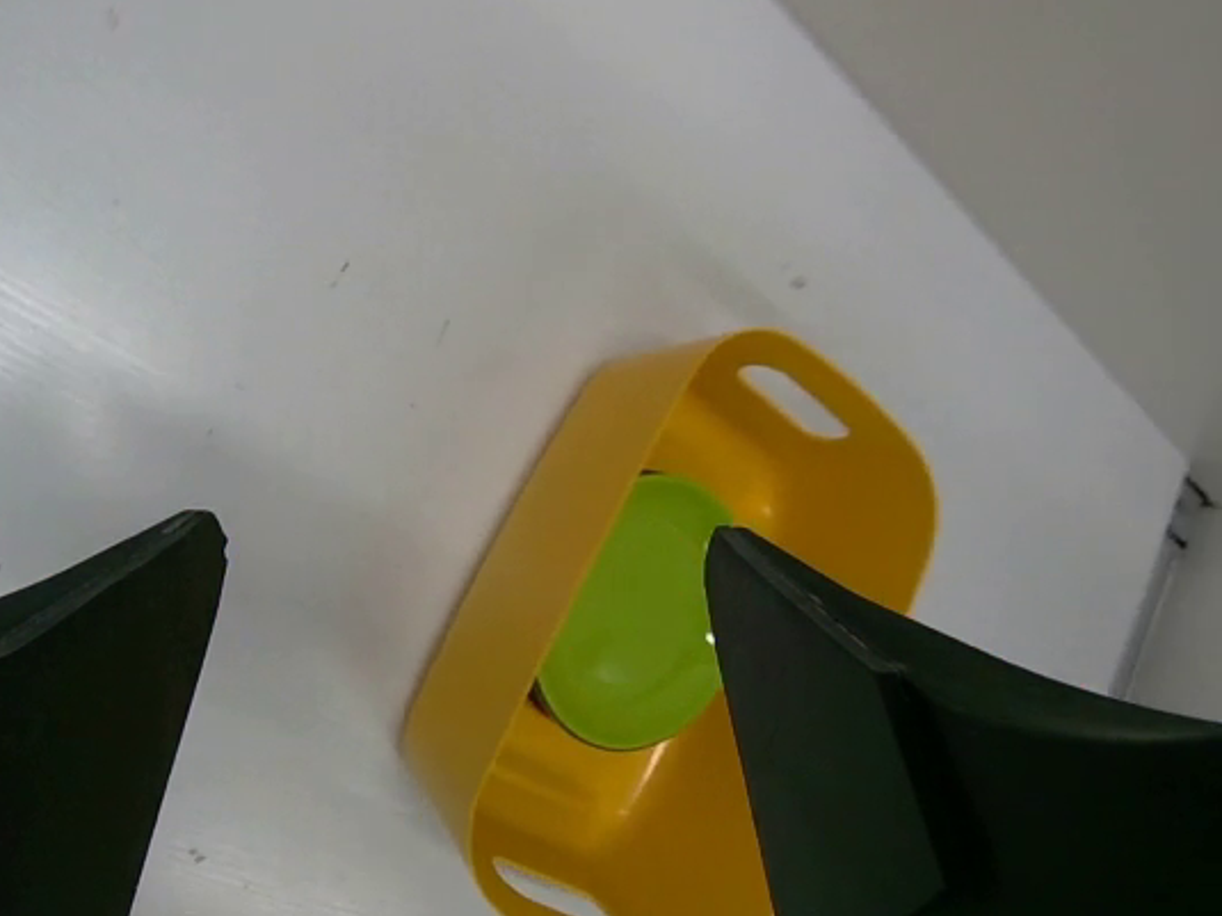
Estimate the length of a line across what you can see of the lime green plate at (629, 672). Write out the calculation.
Physical span: about 15.2 cm
Edge pixels: (596, 745), (717, 502)
Span in the image = sqrt((717 - 596)^2 + (745 - 502)^2) = 271 px
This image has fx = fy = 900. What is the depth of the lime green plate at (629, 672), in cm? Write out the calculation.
Distance = focal length * physical span / span in the image = 900 * 15.2 / 271 = 50.5 cm
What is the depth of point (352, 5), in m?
0.457
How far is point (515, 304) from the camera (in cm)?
50.9
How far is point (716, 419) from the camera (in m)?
0.563
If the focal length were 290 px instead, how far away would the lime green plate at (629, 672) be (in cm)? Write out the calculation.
Distance = focal length * physical span / span in the image = 290 * 15.2 / 271 = 16.3 cm
